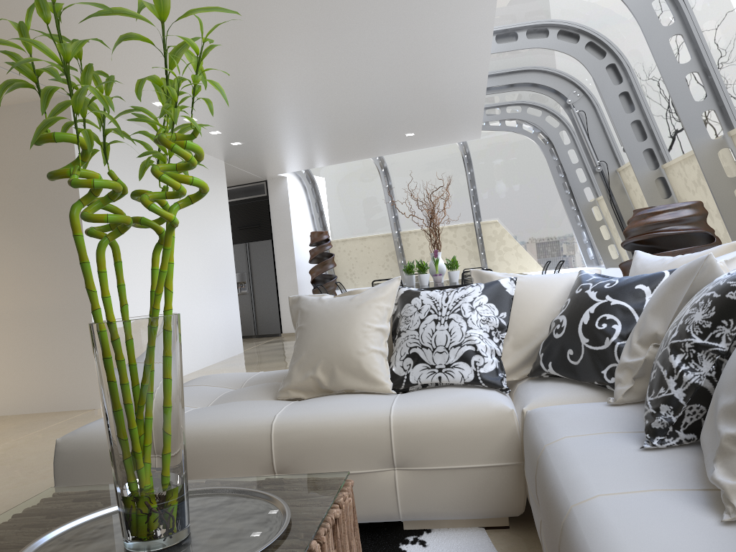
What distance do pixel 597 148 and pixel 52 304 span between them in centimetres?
615

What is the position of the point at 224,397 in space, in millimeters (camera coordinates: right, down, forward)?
(-688, 581, 3056)

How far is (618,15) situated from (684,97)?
134 cm

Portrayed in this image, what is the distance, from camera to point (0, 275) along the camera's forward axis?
602cm

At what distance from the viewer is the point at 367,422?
237 centimetres

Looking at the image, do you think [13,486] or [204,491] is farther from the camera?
[13,486]

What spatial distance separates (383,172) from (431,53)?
5962mm

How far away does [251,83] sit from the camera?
6.04 meters

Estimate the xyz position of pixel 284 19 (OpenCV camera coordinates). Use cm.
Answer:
(-61, -187, 465)

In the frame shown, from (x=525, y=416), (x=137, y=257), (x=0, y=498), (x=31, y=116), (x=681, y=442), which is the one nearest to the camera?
(x=681, y=442)

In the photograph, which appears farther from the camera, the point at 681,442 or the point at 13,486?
the point at 13,486

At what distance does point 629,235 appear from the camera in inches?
159

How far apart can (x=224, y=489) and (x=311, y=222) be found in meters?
10.7

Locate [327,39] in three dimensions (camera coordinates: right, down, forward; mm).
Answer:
(-328, -1904, 5141)

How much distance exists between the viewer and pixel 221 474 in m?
2.43

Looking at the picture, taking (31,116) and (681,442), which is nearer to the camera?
(681,442)

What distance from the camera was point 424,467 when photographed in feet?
7.60

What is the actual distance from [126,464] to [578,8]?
573 centimetres

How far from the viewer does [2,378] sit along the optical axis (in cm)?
603

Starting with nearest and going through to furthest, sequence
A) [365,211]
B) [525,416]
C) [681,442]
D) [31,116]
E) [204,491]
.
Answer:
[681,442], [204,491], [525,416], [31,116], [365,211]

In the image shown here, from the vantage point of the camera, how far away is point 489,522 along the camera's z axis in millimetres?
2362

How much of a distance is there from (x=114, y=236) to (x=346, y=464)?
1331mm

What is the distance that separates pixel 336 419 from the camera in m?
2.41
